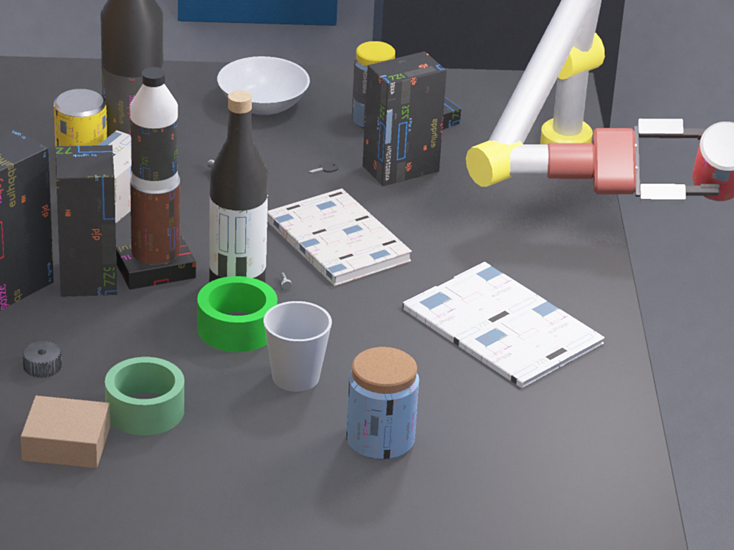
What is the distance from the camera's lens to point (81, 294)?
3.13 metres

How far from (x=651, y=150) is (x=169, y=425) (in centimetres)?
219.3

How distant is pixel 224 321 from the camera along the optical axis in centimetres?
301.8

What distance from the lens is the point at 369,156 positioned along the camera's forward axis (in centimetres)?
340.1

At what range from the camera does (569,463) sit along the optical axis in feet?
9.46

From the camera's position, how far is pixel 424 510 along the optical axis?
9.185 feet

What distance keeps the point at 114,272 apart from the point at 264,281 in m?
0.20

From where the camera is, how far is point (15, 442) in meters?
2.87

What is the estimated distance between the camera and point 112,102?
334.1 centimetres

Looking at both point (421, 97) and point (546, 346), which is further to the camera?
point (421, 97)

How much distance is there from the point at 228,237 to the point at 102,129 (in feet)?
1.22

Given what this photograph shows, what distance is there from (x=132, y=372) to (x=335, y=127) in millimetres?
717

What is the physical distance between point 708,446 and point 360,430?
1364 mm

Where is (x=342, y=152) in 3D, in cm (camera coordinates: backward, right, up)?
(-346.0, -3.7, 18.1)

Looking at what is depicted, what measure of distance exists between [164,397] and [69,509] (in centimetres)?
19.7

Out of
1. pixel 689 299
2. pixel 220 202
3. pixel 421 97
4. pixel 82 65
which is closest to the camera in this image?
pixel 220 202

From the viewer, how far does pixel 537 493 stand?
2.83 metres

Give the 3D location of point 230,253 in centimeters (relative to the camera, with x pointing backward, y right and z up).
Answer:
(-308.5, -18.0, 2.8)

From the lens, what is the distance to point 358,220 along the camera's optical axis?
129.24 inches

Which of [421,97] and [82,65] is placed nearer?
[421,97]

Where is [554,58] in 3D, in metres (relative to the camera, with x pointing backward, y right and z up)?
(-3.266, 0.262, 0.303)

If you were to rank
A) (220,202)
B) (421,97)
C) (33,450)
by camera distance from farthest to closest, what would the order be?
(421,97)
(220,202)
(33,450)
